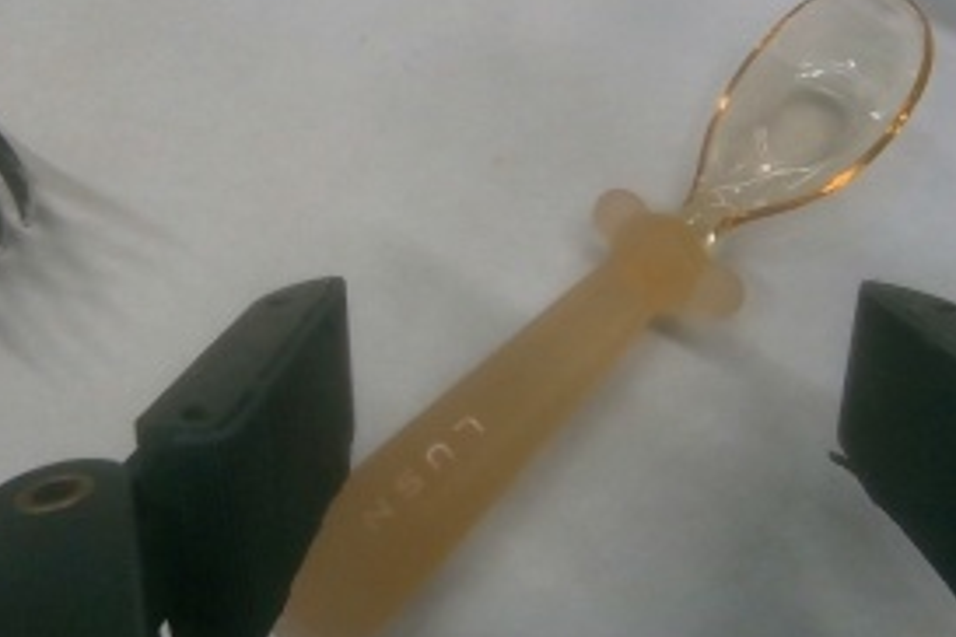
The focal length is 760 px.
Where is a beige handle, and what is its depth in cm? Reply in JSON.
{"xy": [418, 491], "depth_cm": 10.1}
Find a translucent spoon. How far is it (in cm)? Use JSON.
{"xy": [824, 89], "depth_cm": 13.5}
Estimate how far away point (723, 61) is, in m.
0.138
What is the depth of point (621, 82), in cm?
13.7
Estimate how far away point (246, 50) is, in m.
0.142
